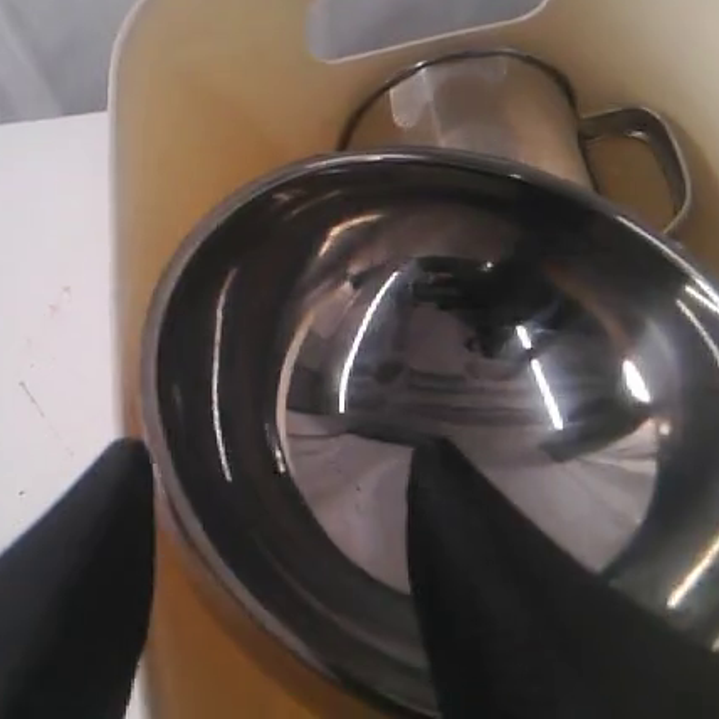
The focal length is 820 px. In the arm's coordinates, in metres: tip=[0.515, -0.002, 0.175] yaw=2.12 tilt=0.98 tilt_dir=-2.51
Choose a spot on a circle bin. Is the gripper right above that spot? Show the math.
Circle bin: pixel (677, 14)
Going straight down, the gripper lands at: (336, 700)
Gap right in the picture ~ 0.110 m
Gap up in the picture ~ 0.159 m
Picture right, in the arm's axes = (cos(yaw), sin(yaw)) = (cos(2.12), sin(2.12)) = (-0.522, 0.853)
Picture up, in the arm's axes = (-sin(yaw), cos(yaw)) = (-0.853, -0.522)
Move = gap right * picture right + gap up * picture up = 0.110 * (-0.522, 0.853) + 0.159 * (-0.853, -0.522) = (-0.193, 0.011) m
Target = tip + move = (0.515, -0.002) + (-0.193, 0.011) = (0.322, 0.009) m
Distance to move = sqrt((-0.193)**2 + 0.011**2) = 0.193 m
Lined up (within 0.02 m)? 0.193 >= 0.02, so no
